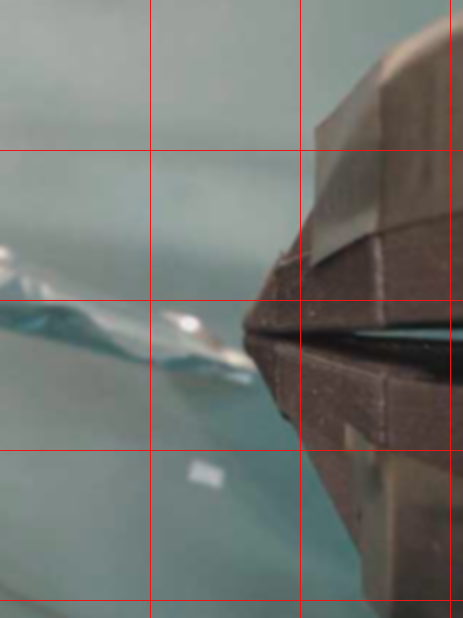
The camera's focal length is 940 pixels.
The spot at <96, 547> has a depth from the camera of 45.4cm.
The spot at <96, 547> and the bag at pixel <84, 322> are 11.1cm apart.
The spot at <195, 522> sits 42.4cm from the camera.
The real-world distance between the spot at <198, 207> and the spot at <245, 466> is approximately 13.4cm.
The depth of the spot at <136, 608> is 43.1cm.
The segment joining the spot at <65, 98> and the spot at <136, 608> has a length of 29.4cm.
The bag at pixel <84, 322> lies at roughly 47.4cm from the camera.
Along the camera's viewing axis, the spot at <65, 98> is 55.3cm out.
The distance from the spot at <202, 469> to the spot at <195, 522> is 2.4cm.
